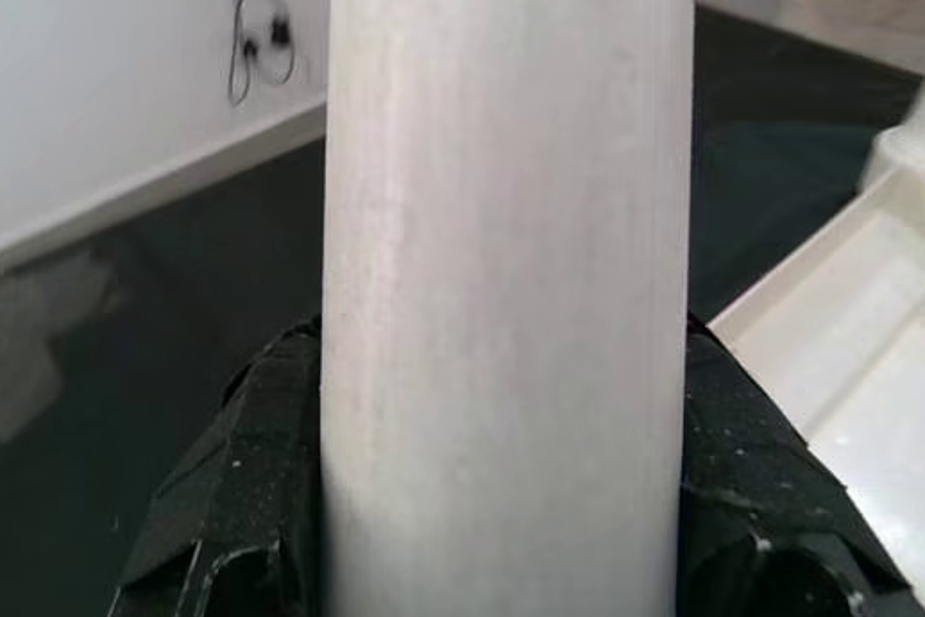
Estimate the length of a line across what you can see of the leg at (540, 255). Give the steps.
Real span ≈ 3.3 cm
Edges: (324, 251), (685, 259)
Span in pixels = sqrt((685 - 324)^2 + (259 - 251)^2) = 361 px
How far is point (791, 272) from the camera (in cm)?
35.8
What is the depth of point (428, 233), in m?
0.061
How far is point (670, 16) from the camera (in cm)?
6.3
